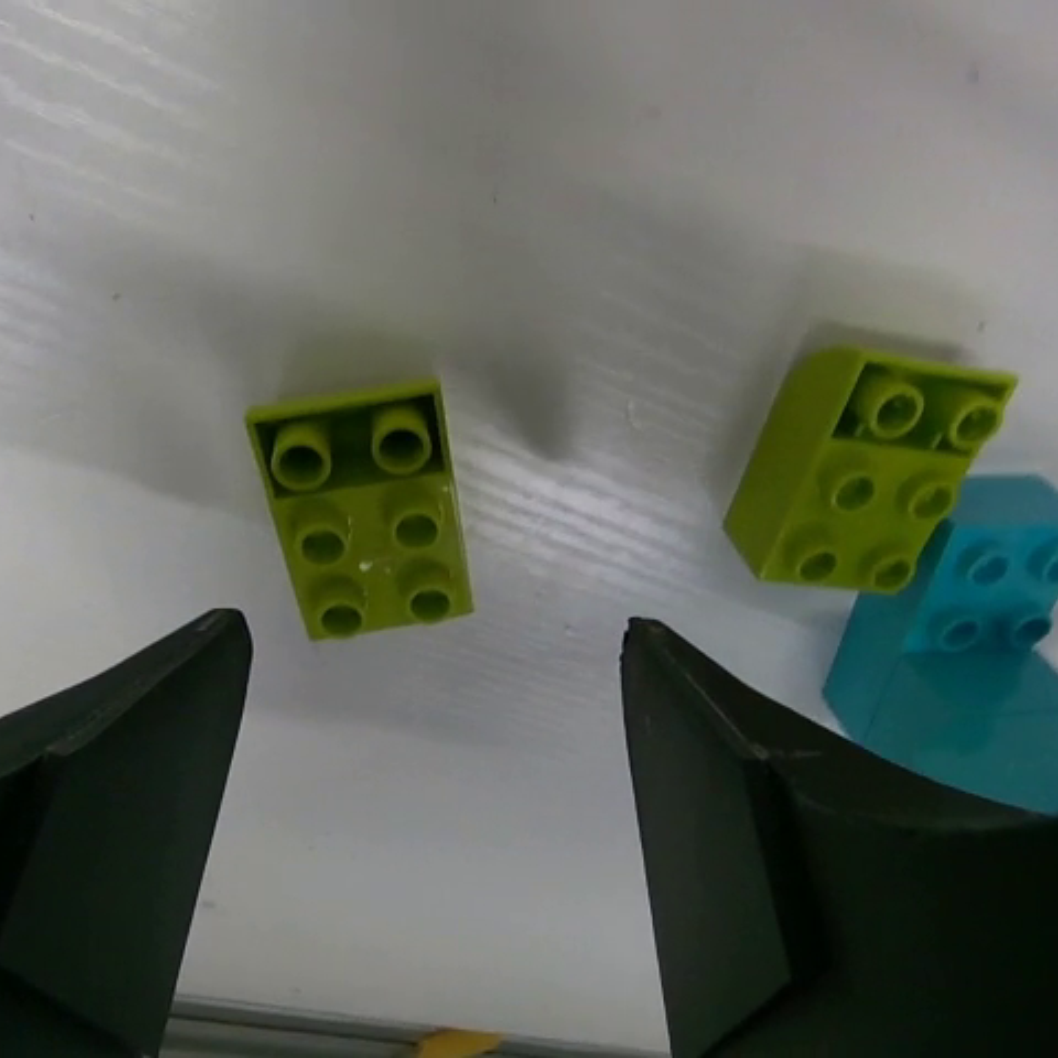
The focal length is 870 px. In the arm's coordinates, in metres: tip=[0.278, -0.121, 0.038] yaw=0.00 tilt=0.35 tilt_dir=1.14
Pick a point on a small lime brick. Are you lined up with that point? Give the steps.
Small lime brick: pixel (871, 439)
Spot straight below the gripper: (419, 609)
Offset right in the picture ≈ 0.080 m
Offset up in the picture ≈ 0.028 m
Picture right, in the arm's axes = (cos(yaw), sin(yaw)) = (cos(0.00), sin(0.00)) = (1.000, 0.000)
Picture up, in the arm's axes = (-sin(yaw), cos(yaw)) = (0.000, 1.000)
Move = offset right × picture right + offset up × picture up = 0.080 × (1.000, 0.000) + 0.028 × (0.000, 1.000) = (0.080, 0.028) m
Goal = tip + move = (0.278, -0.121) + (0.080, 0.028) = (0.358, -0.093) m
Length of the move = √(0.080² + 0.028²) = 0.085 m
Lined up (within 0.02 m)? 0.085 ≥ 0.02, so no
